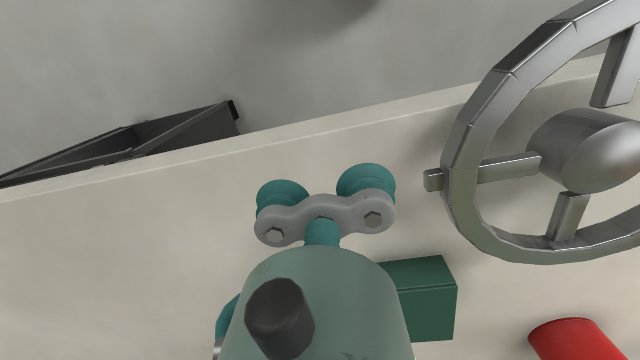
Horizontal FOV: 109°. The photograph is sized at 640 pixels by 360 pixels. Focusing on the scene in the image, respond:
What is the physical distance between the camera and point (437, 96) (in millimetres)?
197

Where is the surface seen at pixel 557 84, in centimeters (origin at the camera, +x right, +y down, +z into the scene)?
(16.6, -6.7, 16.2)

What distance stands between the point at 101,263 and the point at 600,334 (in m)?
0.61

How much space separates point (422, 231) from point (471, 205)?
0.327ft

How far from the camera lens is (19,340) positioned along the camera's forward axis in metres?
0.39

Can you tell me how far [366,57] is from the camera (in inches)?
35.67

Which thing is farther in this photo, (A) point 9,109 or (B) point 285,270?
(A) point 9,109

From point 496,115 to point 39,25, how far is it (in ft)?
4.96

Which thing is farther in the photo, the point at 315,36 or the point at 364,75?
the point at 364,75

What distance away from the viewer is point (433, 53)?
2.921 ft

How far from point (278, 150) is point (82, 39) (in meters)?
1.26

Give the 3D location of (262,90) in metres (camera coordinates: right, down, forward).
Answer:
(-0.244, -0.380, 0.984)

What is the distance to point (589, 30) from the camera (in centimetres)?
9.6

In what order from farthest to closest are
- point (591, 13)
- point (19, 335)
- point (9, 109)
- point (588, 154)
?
1. point (9, 109)
2. point (19, 335)
3. point (588, 154)
4. point (591, 13)

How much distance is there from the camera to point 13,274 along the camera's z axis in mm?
299

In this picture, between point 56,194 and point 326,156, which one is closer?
point 326,156

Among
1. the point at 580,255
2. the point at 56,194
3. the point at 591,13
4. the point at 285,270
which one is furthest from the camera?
the point at 56,194

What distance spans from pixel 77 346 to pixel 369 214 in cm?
58.9

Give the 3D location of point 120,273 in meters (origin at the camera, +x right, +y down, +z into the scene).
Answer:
(-0.249, 0.117, 0.289)

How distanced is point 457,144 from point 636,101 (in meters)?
0.16

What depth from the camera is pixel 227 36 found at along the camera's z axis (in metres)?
0.89

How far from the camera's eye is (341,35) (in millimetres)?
872

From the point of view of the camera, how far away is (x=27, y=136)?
3.727ft
